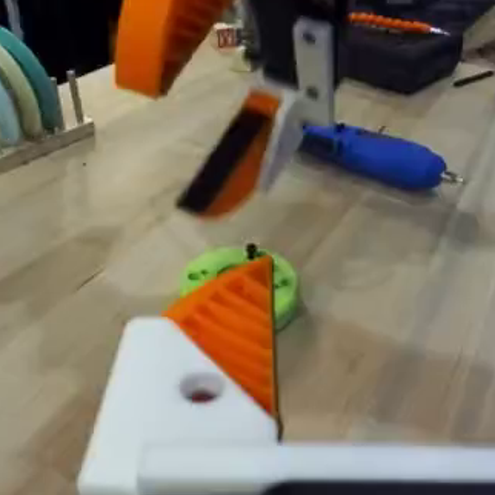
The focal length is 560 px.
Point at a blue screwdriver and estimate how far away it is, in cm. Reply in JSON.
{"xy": [378, 154], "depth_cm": 56.3}
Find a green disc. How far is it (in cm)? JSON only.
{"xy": [286, 294], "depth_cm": 40.4}
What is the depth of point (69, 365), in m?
0.367
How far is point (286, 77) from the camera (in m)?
0.305
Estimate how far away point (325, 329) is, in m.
0.406
